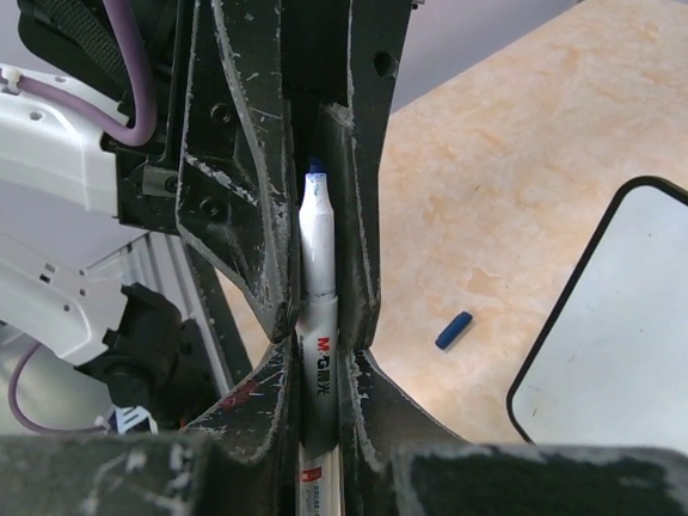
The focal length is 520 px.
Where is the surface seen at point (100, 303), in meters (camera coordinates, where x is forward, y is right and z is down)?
(0.414, -0.196, 0.037)

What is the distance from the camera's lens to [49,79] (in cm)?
26.5

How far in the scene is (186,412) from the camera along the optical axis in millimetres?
503

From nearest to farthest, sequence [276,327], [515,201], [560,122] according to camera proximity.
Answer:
[276,327] → [515,201] → [560,122]

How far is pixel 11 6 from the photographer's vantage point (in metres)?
0.533

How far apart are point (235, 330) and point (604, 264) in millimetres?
397

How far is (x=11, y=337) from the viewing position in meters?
0.706

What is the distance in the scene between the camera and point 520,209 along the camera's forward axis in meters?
0.551

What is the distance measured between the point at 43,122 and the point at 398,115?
0.544m

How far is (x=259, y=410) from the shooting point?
0.085 m

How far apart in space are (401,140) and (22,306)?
487 mm

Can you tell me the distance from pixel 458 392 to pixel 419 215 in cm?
22.3

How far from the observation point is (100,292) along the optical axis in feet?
1.373

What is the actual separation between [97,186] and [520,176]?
0.456 m

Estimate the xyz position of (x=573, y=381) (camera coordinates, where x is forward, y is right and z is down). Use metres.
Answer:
(0.340, 0.152, 0.082)

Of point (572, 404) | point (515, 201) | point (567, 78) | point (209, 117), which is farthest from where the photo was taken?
point (567, 78)

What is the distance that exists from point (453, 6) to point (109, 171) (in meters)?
0.633

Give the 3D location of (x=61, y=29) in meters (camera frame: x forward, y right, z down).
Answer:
(0.221, -0.122, -0.099)

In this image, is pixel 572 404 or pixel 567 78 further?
pixel 567 78

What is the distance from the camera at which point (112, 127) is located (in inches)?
9.94

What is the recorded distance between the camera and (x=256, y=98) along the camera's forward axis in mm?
129

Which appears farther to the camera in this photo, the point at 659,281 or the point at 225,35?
the point at 659,281
